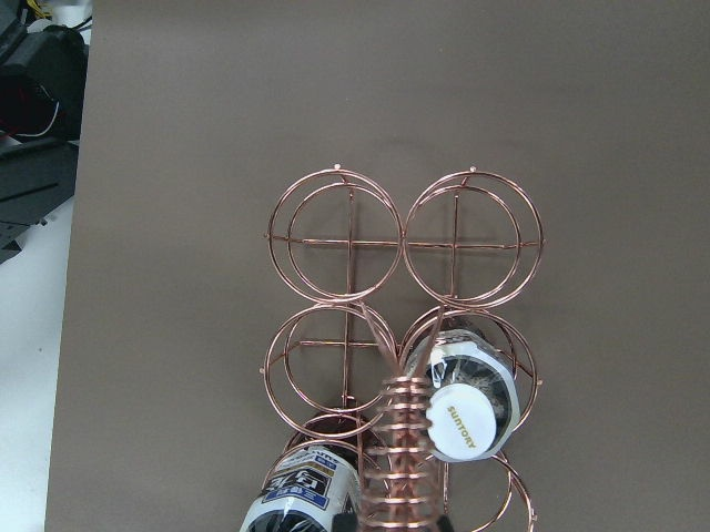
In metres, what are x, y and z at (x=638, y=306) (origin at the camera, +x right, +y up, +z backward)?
(0.235, -0.031, -0.429)

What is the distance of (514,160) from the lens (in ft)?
1.440

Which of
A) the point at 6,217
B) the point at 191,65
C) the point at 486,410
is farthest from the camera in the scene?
the point at 6,217

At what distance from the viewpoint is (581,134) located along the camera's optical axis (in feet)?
1.429

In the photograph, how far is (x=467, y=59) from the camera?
443 mm

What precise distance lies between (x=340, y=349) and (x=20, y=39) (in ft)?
1.271

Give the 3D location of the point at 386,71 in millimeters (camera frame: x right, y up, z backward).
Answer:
(27, 171, -447)

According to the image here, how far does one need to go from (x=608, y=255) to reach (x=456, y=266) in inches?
4.97

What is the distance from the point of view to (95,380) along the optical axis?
459 millimetres

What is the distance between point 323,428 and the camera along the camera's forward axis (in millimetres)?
433

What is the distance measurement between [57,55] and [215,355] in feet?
1.002

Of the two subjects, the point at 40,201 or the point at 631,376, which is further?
the point at 40,201

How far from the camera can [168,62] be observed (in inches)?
18.11

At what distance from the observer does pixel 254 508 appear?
304 mm

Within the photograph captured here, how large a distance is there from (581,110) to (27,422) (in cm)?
64.2

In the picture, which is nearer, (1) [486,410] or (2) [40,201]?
(1) [486,410]

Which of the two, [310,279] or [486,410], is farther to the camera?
[310,279]

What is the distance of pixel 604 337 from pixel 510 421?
18.6 cm

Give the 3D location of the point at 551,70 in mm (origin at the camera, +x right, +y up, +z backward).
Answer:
(167, 169, -438)

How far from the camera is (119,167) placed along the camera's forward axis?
0.461m

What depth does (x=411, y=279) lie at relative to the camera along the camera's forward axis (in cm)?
44.3

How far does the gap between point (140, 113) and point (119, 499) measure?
13.53 inches

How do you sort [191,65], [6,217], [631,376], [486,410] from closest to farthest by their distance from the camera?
[486,410], [631,376], [191,65], [6,217]
